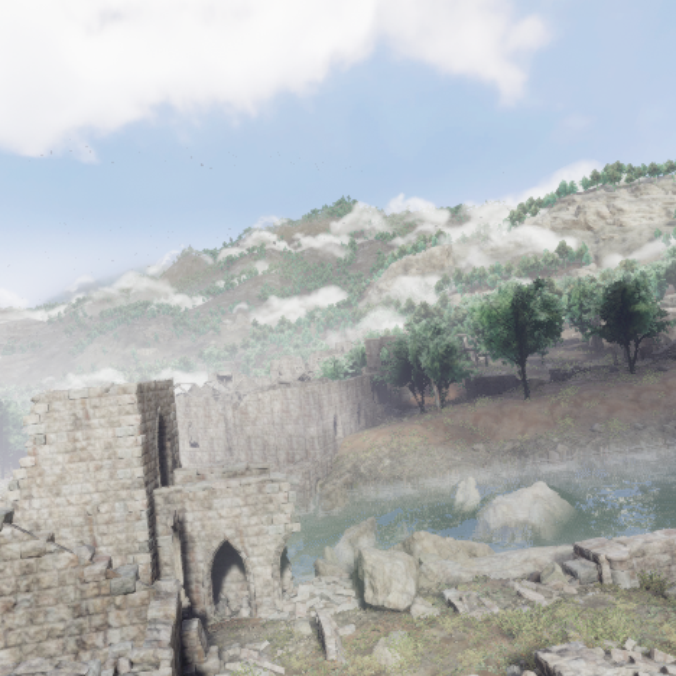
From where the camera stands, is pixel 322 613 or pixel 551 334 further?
pixel 551 334

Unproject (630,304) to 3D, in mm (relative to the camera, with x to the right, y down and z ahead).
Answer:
(29344, -3302, 50513)

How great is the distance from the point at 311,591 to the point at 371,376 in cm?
5328

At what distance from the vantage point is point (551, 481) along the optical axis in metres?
38.1

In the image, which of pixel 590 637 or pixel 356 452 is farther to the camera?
pixel 356 452

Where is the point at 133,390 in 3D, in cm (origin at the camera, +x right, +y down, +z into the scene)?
(-831, 220, 1788)

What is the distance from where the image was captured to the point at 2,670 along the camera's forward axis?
516 centimetres

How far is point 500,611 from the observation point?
1564cm

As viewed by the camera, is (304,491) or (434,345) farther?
(434,345)

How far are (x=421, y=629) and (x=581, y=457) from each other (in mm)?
30923

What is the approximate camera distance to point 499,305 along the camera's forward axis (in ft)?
164

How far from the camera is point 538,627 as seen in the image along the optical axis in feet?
47.7

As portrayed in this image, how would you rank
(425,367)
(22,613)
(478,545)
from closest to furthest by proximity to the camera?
(22,613) → (478,545) → (425,367)

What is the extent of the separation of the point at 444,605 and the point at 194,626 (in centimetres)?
863

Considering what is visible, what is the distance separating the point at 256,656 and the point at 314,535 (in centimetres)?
2049

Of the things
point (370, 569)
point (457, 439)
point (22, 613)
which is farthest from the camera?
point (457, 439)

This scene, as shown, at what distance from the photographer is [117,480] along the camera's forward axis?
57.8ft

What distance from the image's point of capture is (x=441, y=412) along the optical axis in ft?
175

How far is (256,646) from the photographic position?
1562cm

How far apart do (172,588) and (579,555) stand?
14.6 metres

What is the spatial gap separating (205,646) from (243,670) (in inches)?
53.4

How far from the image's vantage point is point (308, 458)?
1774 inches

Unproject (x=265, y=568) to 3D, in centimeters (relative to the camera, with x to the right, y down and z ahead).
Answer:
(-313, 966, 1908)
